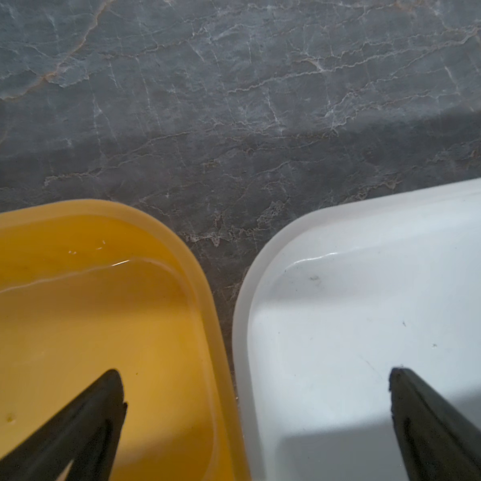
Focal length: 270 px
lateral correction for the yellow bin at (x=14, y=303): left
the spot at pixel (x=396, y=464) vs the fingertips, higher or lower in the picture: lower
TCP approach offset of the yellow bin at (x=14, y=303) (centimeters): 6
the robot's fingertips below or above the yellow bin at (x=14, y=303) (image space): below
